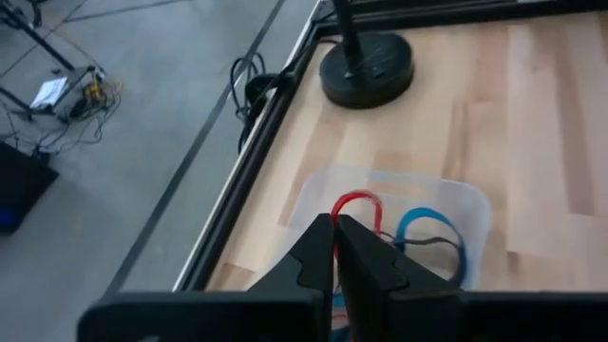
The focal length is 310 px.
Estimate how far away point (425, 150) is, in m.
0.335
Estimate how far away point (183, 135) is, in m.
1.967
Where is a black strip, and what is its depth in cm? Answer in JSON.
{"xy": [146, 232], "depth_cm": 161.0}
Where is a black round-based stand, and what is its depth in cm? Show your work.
Position in the image: (362, 88)
Opposite edges: (320, 71), (413, 71)
Size in pixels = 413 - 320 = 93 px
Real size ≈ 12.2 cm
Distance from the camera = focal length · real size / size in pixels = 310 · 12.2 / 93 = 40.7 cm
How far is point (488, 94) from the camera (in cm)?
34.8
